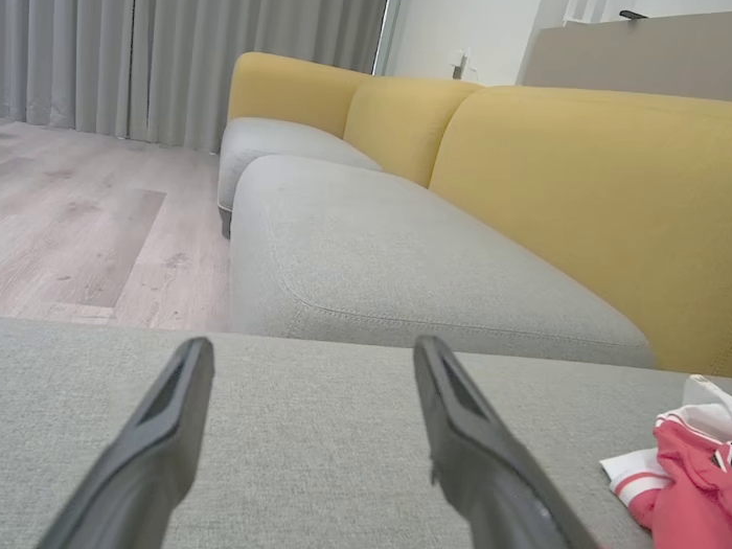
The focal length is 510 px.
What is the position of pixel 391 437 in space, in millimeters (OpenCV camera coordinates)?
(15, 97, 298)

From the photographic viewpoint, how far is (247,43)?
3265 millimetres

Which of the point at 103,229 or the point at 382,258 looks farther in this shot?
the point at 103,229

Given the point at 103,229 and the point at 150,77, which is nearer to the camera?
the point at 103,229

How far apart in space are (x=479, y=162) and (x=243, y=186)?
0.626 meters

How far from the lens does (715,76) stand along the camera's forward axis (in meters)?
1.173

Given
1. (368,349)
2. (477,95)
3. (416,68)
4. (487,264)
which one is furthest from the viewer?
(416,68)

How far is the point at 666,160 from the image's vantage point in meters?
0.856

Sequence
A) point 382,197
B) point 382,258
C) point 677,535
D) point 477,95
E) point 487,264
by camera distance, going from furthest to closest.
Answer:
point 477,95
point 382,197
point 487,264
point 382,258
point 677,535

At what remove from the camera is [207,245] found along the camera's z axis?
5.466 ft

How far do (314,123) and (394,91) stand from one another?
73.0 centimetres

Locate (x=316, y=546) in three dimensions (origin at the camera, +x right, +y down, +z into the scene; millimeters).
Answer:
(-21, 118, 212)

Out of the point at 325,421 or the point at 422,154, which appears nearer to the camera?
the point at 325,421

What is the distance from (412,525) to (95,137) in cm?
338.1

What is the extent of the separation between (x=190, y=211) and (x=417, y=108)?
0.933 metres

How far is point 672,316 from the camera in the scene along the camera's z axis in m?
0.788

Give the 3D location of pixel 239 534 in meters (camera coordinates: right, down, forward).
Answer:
(-0.054, 0.113, 0.208)

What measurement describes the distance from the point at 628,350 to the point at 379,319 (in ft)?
1.243

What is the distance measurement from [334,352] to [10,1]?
3.581 metres

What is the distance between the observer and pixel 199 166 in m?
2.819

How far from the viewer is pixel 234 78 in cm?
266.8

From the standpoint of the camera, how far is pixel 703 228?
0.774 metres

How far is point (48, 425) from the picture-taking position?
9.66 inches
